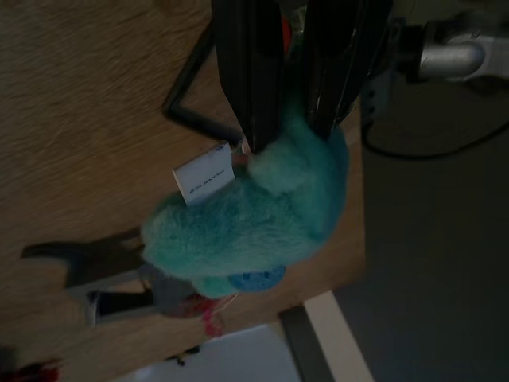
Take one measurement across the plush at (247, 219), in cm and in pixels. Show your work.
True size ≈ 7.0 cm
Edges: (178, 277), (344, 140)
Size in the image = √((344 - 178)² + (277 - 140)²) = 215 px
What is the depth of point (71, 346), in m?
0.438
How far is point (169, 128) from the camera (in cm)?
22.1
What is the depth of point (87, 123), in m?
0.203
